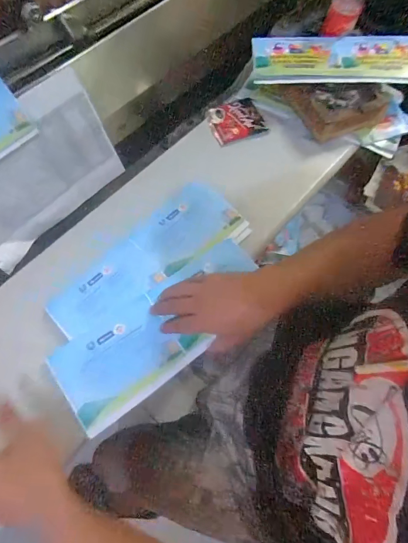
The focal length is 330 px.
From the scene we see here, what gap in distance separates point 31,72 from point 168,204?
0.963 ft

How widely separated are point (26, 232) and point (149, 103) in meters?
0.365

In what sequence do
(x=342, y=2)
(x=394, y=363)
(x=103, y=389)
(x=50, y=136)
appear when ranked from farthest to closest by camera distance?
(x=342, y=2) → (x=50, y=136) → (x=103, y=389) → (x=394, y=363)

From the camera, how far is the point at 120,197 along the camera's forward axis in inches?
20.94

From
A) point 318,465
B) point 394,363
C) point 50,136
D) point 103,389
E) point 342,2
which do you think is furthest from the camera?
point 342,2

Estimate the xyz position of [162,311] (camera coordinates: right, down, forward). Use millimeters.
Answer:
(-59, 54, 449)

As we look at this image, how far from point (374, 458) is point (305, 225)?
3.286 feet

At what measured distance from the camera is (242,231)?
51.6 centimetres

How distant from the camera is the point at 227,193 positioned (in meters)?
0.610

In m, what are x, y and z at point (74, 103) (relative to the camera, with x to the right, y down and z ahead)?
(-0.206, -0.265, 0.499)

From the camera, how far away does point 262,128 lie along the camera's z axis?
59.7 cm

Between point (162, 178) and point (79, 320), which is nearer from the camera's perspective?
point (79, 320)

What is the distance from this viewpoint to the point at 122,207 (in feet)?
1.708

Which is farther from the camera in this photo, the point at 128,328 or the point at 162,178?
the point at 162,178

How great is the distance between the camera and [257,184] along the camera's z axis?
60.9cm

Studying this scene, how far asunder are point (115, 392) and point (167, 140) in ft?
1.838

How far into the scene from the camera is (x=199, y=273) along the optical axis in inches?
19.35

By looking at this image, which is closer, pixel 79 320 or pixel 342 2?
pixel 79 320

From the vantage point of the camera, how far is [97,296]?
1.528ft

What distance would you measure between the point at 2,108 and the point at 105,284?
286 mm

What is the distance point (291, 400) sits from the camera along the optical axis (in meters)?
0.446

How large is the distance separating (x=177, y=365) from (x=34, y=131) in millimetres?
399

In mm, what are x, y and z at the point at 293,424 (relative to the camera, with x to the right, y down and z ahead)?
(106, 184, 417)
